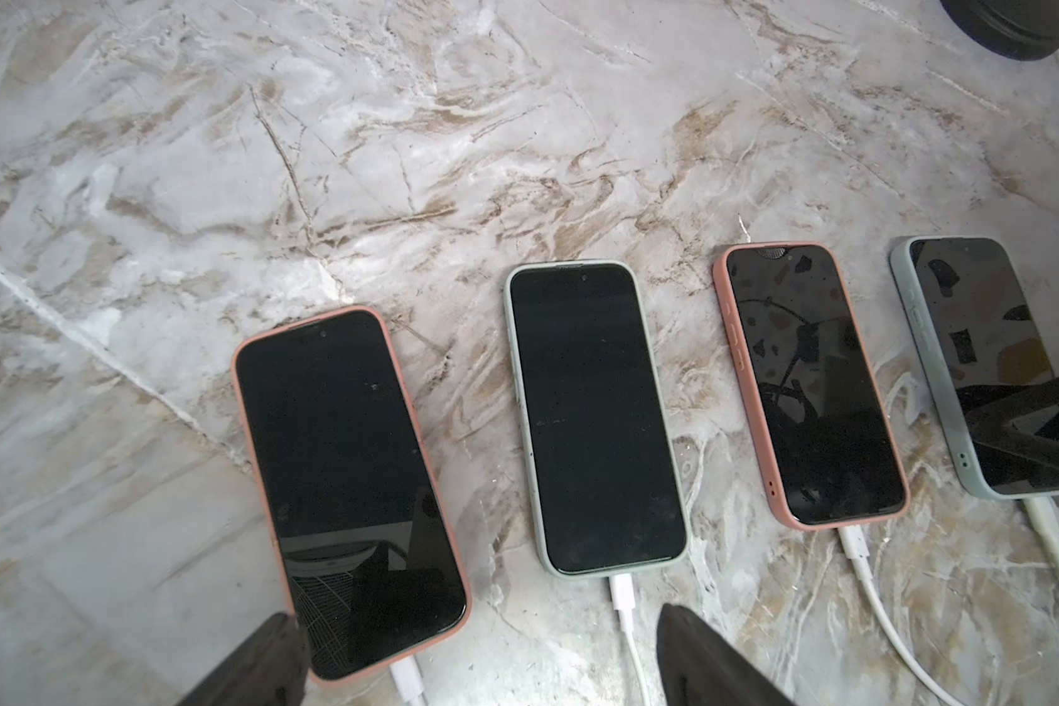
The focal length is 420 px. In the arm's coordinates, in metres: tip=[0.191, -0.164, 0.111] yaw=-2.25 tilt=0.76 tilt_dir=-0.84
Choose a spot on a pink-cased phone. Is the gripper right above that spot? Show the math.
Pink-cased phone: pixel (724, 291)
Spot straight below the gripper: (450, 573)
Gap right in the picture: about 0.152 m
Gap up in the picture: about 0.136 m
Picture right, in the arm's axes = (cos(yaw), sin(yaw)) = (cos(-2.25), sin(-2.25)) = (-0.628, -0.778)
Picture up, in the arm's axes = (-sin(yaw), cos(yaw)) = (0.778, -0.628)
Move = gap right * picture right + gap up * picture up = 0.152 * (-0.628, -0.778) + 0.136 * (0.778, -0.628) = (0.010, -0.204) m
Target = tip + move = (0.191, -0.164) + (0.010, -0.204) = (0.201, -0.368) m
Length of the move = sqrt(0.010^2 + (-0.204)^2) = 0.204 m
Lined up (within 0.02 m)? 0.204 >= 0.02, so no
